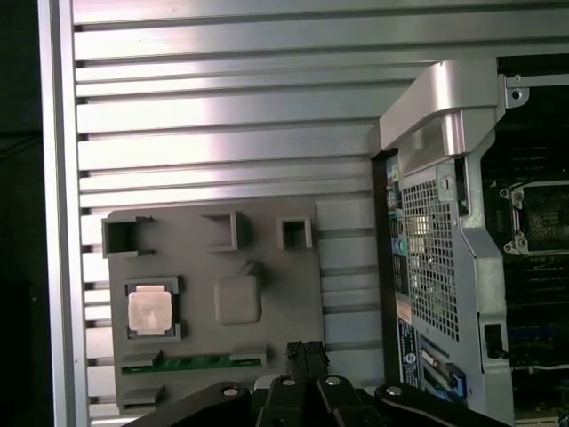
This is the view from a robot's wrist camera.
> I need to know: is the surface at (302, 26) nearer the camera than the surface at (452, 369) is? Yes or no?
no
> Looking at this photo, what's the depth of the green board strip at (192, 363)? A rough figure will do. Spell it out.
thirty-five centimetres
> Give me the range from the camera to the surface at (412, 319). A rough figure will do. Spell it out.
thirty-one centimetres
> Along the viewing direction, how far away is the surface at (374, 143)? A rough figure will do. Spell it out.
thirty-four centimetres
